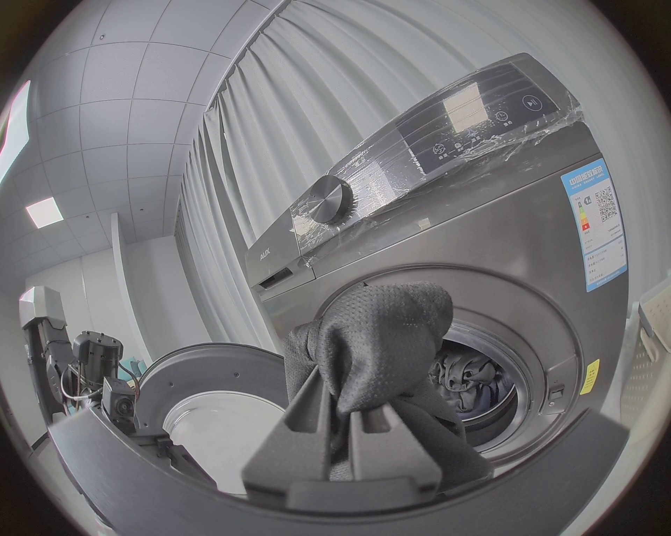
How far from the spot at pixel (x=476, y=228) is the spot at pixel (x=269, y=303)? [inches]
~15.4 in
Estimate depth: the spot at pixel (x=269, y=303). [inches]
~15.3 in
Tell me the distance from the viewpoint to the spot at pixel (x=416, y=322). [inches]
~2.4 in
What's the depth of the spot at pixel (x=288, y=307) in this frame? [inches]
~13.6 in
Is the spot at pixel (x=185, y=195) nearer to the camera than the spot at pixel (x=232, y=162), or the other way round?
the spot at pixel (x=232, y=162)
Check: the spot at pixel (x=214, y=237) nearer than 41 in to camera? (Y/N)
N
Where along the depth axis is the spot at pixel (x=476, y=228), counting from the camera? [inches]
~5.5 in
Could you work out the distance between the spot at pixel (x=185, y=195) and the spot at pixel (x=232, y=162)? [inches]
~61.5 in
